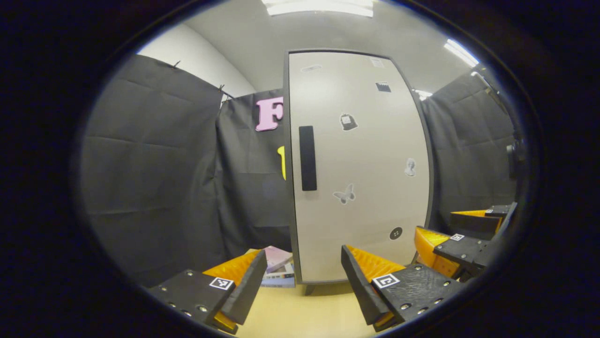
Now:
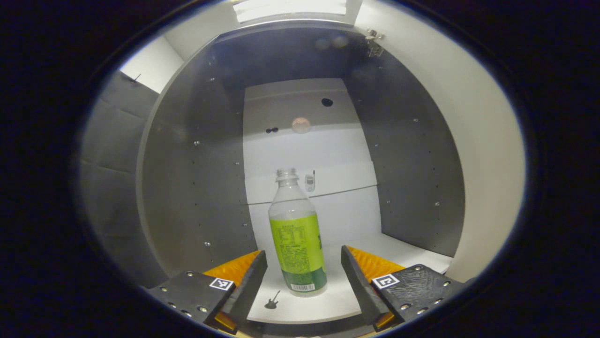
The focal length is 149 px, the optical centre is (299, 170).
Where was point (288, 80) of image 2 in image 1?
hidden
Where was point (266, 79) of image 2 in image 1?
hidden
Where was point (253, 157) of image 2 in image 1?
hidden
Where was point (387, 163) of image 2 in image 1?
hidden
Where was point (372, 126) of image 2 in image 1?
hidden
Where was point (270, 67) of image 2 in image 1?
hidden
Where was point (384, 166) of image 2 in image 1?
hidden
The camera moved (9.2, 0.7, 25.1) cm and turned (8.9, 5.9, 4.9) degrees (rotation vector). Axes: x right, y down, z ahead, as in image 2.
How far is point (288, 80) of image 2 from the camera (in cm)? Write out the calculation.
Match in image 1: hidden, so can't triangulate
Estimated depth ≈ 46.7 cm
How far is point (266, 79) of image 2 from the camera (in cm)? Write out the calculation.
Match in image 1: hidden, so can't triangulate
Estimated depth ≈ 43.7 cm
